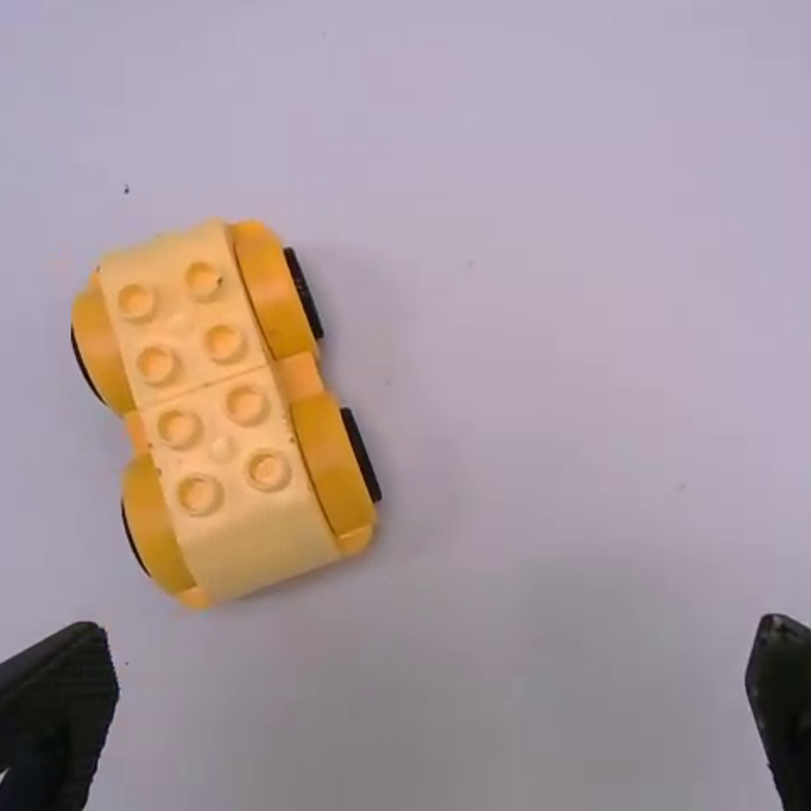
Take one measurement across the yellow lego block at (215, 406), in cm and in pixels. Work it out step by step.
True size ≈ 8.7 cm
Opposite edges: (156, 239), (277, 579)
Size in pixels = √((277 − 156)² + (579 − 239)²) = 361 px
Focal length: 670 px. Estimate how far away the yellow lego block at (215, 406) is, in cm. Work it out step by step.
Distance = focal length × true size ÷ size in pixels = 670 × 8.7 ÷ 361 = 16.1 cm
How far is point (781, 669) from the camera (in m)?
0.086
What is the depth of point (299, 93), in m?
0.211
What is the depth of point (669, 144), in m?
0.213
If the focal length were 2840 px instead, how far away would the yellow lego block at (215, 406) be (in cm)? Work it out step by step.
Distance = focal length × true size ÷ size in pixels = 2840 × 8.7 ÷ 361 = 68.4 cm
